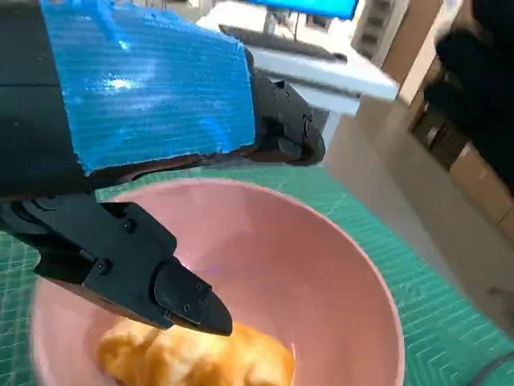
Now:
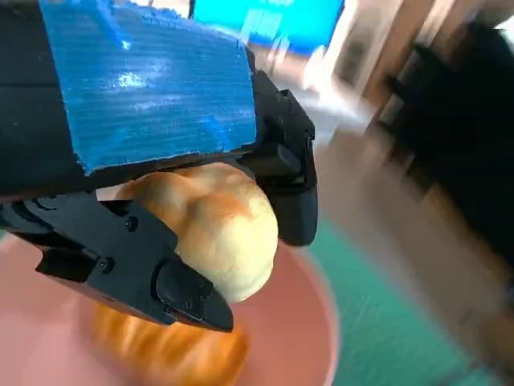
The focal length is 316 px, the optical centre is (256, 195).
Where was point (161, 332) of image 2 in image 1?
hidden
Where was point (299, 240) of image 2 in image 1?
moved
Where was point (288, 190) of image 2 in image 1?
moved
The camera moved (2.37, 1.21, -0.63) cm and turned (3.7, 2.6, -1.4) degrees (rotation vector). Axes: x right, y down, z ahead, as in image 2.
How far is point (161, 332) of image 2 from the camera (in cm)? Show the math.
Same point in image 1: hidden, so can't triangulate
Estimated depth ≈ 19.0 cm
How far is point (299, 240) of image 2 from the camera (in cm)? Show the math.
Same point in image 1: it moved, so can't triangulate
Estimated depth ≈ 16.4 cm
